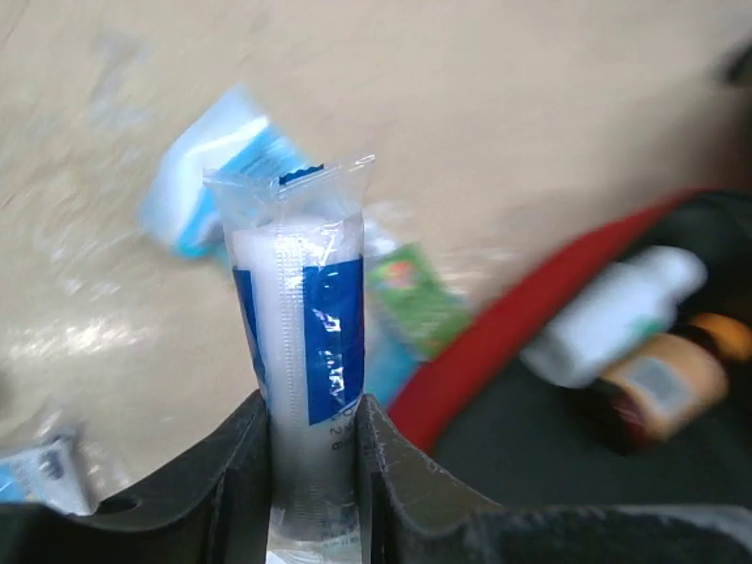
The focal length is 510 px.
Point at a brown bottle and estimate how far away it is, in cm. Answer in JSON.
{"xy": [649, 394], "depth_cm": 25.9}
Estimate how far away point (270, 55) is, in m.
0.29
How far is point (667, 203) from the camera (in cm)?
23.5
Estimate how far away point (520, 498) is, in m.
0.29
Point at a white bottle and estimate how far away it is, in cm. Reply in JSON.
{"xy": [628, 306], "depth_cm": 26.2}
